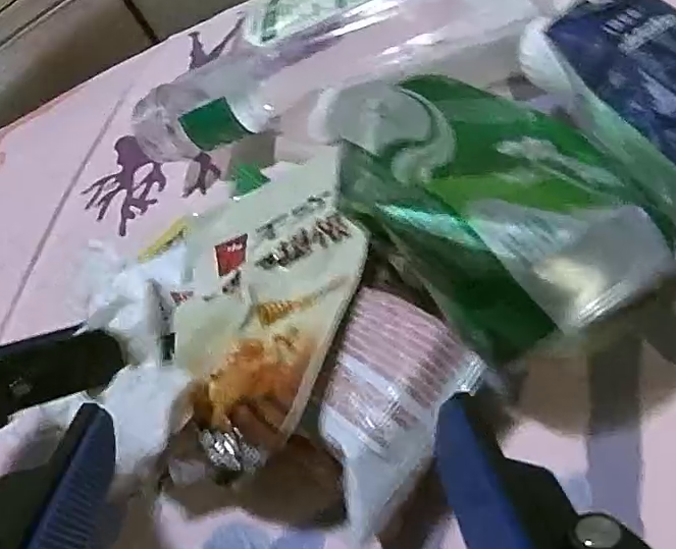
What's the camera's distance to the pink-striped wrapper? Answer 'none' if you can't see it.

Approximately 156 mm.

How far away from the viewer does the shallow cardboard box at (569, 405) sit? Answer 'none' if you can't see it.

none

